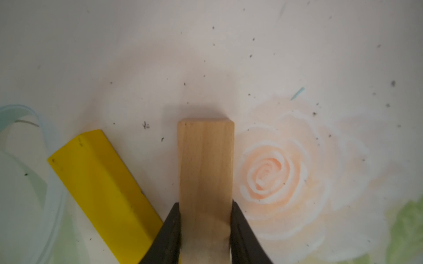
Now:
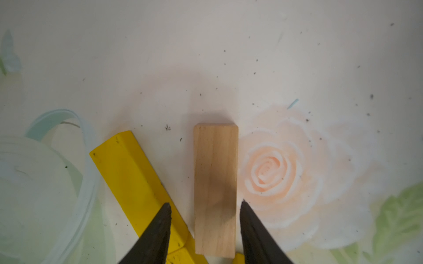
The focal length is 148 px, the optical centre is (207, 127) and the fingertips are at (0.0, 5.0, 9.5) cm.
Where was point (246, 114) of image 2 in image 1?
[241, 107]
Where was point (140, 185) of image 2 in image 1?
[113, 196]
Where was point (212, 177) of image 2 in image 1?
[201, 185]
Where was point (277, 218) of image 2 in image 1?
[278, 229]
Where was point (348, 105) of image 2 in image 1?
[364, 95]
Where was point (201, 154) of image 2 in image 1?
[188, 156]
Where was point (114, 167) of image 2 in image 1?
[79, 176]
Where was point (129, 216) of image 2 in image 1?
[102, 234]
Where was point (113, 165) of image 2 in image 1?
[77, 173]
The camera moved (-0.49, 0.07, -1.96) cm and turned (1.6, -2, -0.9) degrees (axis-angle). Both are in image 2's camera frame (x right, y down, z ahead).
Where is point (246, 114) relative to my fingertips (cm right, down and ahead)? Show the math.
Match in image 1: (241, 107)
Lens distortion: small
Corrected for the turn = (241, 107) rotated by (-1.6, 2, 0.9) degrees = (247, 112)
Parallax in y = 112 − 114 = -2 px, too small to triangulate
Depth ≈ 10.6 cm
Right of the camera = (x − centre x) × depth ÷ focal length = (246 − 207) × 10.6 ÷ 148 = 2.8 cm
Down from the camera = (y − centre y) × depth ÷ focal length = (114 − 127) × 10.6 ÷ 148 = -0.9 cm
Offset = (right, down, depth) − fingertips = (2.8, -0.9, 10.6) − (0.0, 5.0, 9.5) = (2.8, -5.9, 1.1) cm
Between the fingers? no
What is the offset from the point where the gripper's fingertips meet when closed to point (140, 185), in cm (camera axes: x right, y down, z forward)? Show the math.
Match in image 1: (113, 196)
Lens distortion: small
Corrected for the turn = (113, 196) rotated by (-1.6, 2, 0.9) degrees = (118, 198)
Parallax in x = 118 − 140 = -22 px
Pixels from centre = 118 − 207 = -89 px
Depth = (focal length × move right − pixels from centre × move ahead) ÷ parallax = (148 × (-0.49) − (-89) × (-1.96)) ÷ (-22) = (-72.52 − 174.44) ÷ (-22) = -246.96 ÷ (-22) = 11.2 cm
Right of the camera ≈ -5.0 cm
Down from the camera ≈ 4.1 cm
Offset = (right, down, depth) − fingertips = (-5.0, 4.1, 11.2) − (0.0, 5.0, 9.5) = (-5.0, -0.9, 1.7) cm
Between the fingers? no
